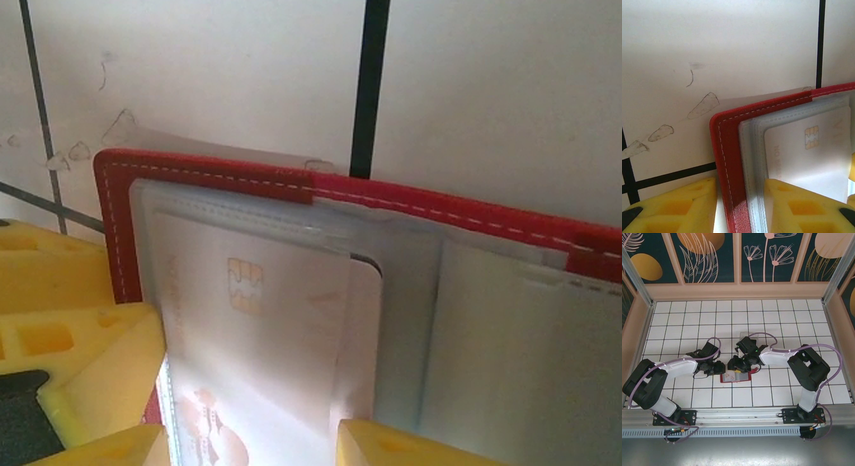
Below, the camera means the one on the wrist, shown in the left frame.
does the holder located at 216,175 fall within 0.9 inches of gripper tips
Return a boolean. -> false
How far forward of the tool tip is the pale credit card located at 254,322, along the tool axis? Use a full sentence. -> Only counting the approach direction, the pale credit card located at 254,322 is forward of the fingertip plane by 17 millimeters.
